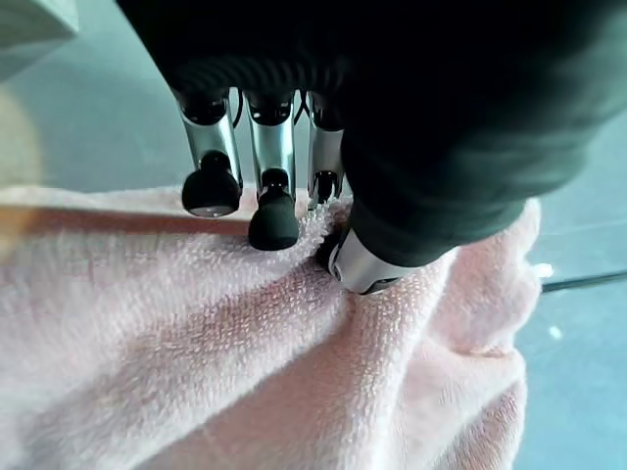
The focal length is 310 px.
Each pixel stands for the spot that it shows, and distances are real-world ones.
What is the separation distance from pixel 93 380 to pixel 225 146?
0.113 m

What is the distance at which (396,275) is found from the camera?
0.305ft

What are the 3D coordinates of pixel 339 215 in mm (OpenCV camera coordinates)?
(8, -15, 121)

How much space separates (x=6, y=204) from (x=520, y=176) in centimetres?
21.4

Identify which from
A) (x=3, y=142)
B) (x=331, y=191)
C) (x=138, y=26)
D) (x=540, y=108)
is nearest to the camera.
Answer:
(x=540, y=108)

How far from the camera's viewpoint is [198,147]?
0.126 meters

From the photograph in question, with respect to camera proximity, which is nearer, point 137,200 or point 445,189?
point 445,189

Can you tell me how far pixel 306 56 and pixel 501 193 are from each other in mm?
44

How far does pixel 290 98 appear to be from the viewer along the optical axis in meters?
0.117

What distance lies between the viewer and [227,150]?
12.9 cm

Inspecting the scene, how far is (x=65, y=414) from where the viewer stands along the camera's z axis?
13.1 centimetres

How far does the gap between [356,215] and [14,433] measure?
0.173 meters

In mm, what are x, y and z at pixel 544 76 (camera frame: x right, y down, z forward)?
(27, -22, 38)

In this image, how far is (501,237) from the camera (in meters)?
0.133

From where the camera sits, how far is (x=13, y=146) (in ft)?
0.665

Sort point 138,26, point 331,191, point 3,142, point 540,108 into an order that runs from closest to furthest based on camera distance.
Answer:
point 540,108 < point 138,26 < point 331,191 < point 3,142

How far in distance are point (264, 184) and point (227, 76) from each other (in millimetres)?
67

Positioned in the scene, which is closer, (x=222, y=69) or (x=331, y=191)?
(x=222, y=69)

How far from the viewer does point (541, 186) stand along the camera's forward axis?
0.056 m

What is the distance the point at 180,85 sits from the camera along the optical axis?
73mm

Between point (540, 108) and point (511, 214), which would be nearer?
point (540, 108)

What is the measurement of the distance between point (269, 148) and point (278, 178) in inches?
0.55

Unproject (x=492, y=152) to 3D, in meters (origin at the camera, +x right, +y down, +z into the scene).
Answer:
(0.028, -0.016, 0.049)
